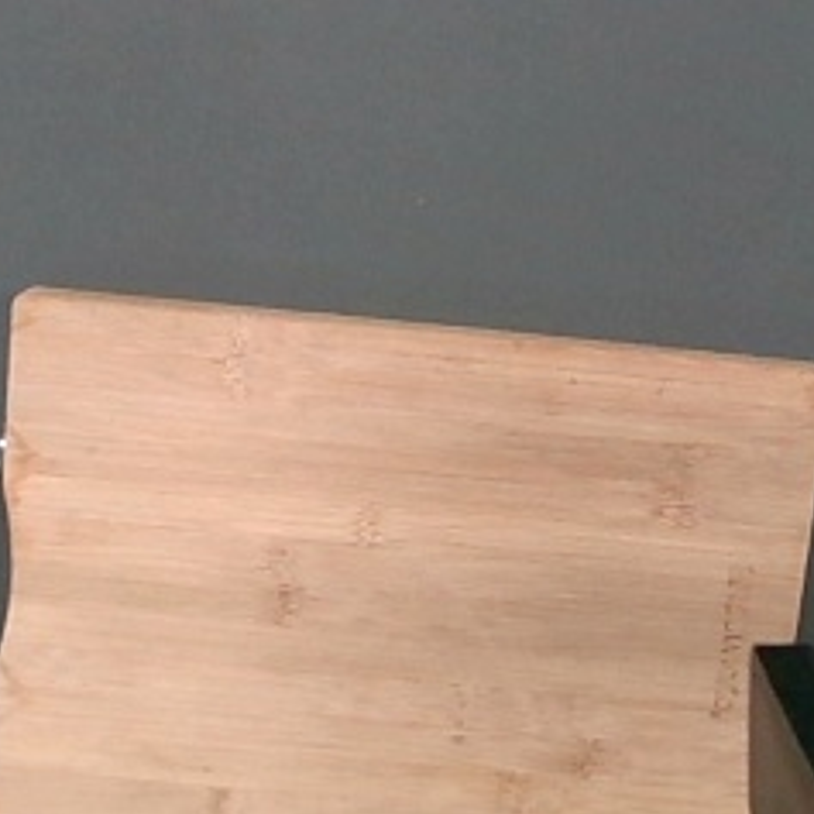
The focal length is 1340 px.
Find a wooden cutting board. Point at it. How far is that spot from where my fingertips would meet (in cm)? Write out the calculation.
Where the fingertips would meet: pixel (366, 734), depth ≈ 16.4 cm
Wooden cutting board: pixel (407, 602), depth ≈ 54.6 cm
Ahead = object depth − fingertip depth = 54.6 − 16.4 = 38.2 cm
Right of the fingertips ≈ -0.7 cm
Down from the fingertips ≈ 9.0 cm
Distance = √(ahead² + right² + down²) = √(38.2² + (-0.7)² + 9.0²) = 39.3 cm
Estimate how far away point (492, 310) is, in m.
0.542
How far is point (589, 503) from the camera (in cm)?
53.9
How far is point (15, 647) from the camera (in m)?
0.551
